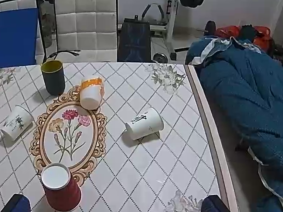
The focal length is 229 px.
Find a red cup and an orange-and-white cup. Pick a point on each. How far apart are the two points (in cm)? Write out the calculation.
Red cup: pixel (61, 188), depth ≈ 44.2 cm
Orange-and-white cup: pixel (90, 93), depth ≈ 67.4 cm
Gap across the image ≈ 23.6 cm
Depth gap = 67.4 - 44.2 = 23.2 cm
Distance = √(gap across the image² + depth gap²) = √(23.6² + 23.2²) = 33.1 cm
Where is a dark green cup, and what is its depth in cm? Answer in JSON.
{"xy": [53, 77], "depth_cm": 69.0}
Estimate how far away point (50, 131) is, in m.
0.662
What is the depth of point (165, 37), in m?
2.405
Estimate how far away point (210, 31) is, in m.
2.310
